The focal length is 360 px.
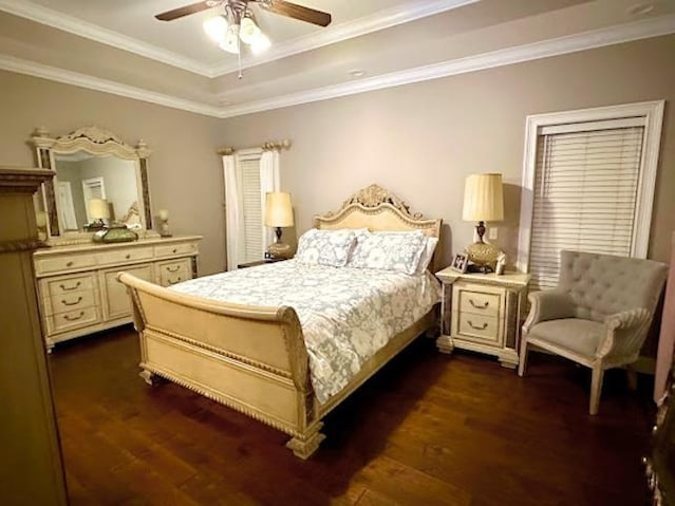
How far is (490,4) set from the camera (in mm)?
2500

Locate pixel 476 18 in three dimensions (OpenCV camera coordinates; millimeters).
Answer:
(1017, -1712, 2631)

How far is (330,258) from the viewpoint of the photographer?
3.64 metres

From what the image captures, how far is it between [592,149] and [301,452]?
3.18 m

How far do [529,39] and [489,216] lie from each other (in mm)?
1430

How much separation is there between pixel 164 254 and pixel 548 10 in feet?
14.0

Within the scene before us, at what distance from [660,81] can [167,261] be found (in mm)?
4900

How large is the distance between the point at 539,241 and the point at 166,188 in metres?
4.30

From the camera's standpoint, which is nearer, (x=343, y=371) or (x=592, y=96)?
(x=343, y=371)

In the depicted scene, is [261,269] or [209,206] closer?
[261,269]

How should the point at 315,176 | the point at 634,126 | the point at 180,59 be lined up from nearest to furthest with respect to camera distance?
the point at 634,126 < the point at 180,59 < the point at 315,176

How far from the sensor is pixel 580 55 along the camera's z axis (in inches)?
113

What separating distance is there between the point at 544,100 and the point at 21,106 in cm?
474

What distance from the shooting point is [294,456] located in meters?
1.98

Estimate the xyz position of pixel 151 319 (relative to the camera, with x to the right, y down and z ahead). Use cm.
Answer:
(-134, 48, 259)

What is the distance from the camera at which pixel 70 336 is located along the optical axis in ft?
11.4

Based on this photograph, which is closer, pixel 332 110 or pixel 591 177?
pixel 591 177

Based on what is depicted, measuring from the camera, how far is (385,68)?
3.49 m

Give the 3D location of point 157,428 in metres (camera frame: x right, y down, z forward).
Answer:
(-1.12, 1.09, 2.24)

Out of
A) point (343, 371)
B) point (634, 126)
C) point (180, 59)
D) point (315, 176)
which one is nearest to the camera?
point (343, 371)

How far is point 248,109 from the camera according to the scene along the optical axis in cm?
487

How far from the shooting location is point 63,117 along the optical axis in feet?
12.0

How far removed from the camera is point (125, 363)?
3139 mm
